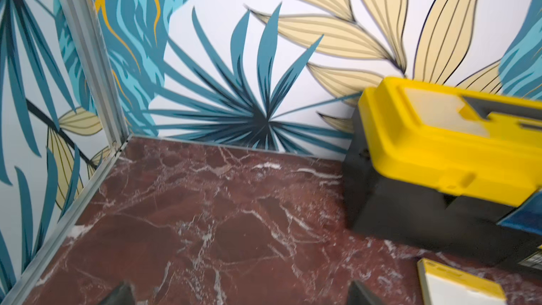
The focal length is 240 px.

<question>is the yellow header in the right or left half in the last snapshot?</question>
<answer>Right</answer>
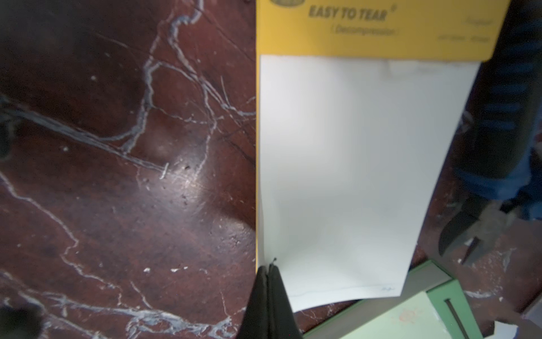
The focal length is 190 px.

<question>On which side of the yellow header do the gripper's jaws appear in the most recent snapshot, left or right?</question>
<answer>Left</answer>
